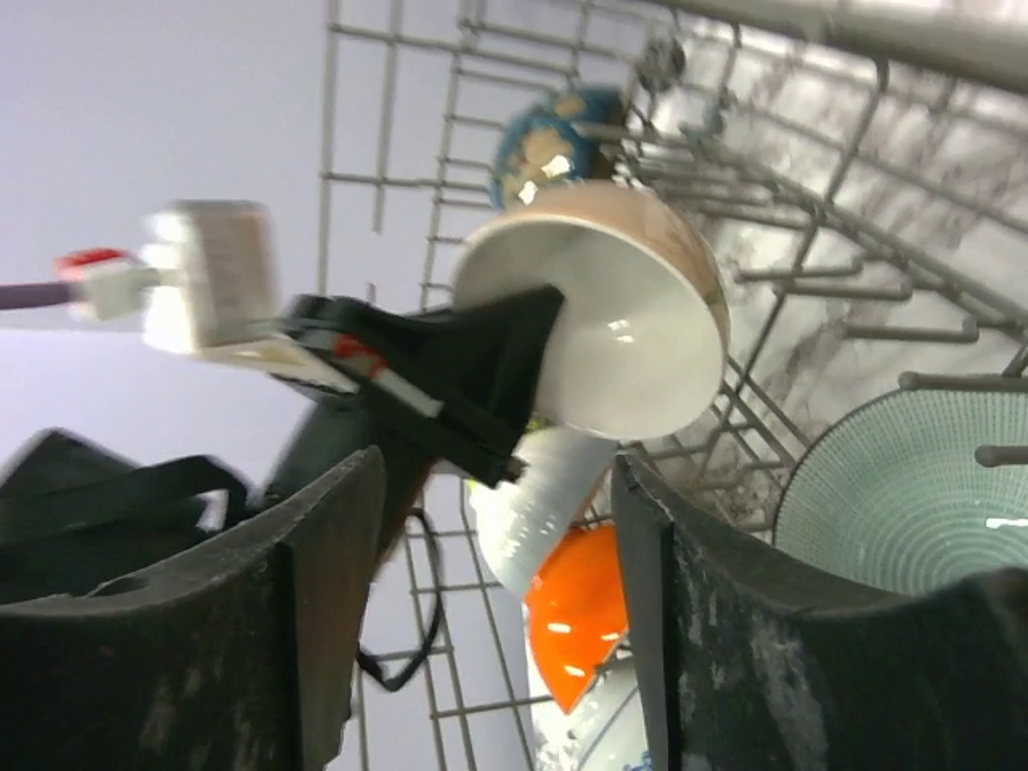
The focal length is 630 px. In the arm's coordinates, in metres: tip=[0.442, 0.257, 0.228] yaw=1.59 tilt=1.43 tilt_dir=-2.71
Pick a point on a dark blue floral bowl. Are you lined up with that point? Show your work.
Dark blue floral bowl: at (540, 153)
Going straight down, the gripper lands at: (991, 486)
Offset right in the picture ≈ -0.150 m
Offset up in the picture ≈ 0.207 m
Picture right, in the arm's axes = (cos(yaw), sin(yaw)) = (cos(1.59), sin(1.59)) = (-0.019, 1.000)
Picture up, in the arm's axes = (-sin(yaw), cos(yaw)) = (-1.000, -0.019)
Move = offset right × picture right + offset up × picture up = -0.150 × (-0.019, 1.000) + 0.207 × (-1.000, -0.019) = (-0.204, -0.154) m
Target = tip + move = (0.442, 0.257) + (-0.204, -0.154) = (0.238, 0.103) m
Length of the move = √((-0.204)² + (-0.154)²) = 0.256 m
Lined up (within 0.02 m)? 0.256 ≥ 0.02, so no
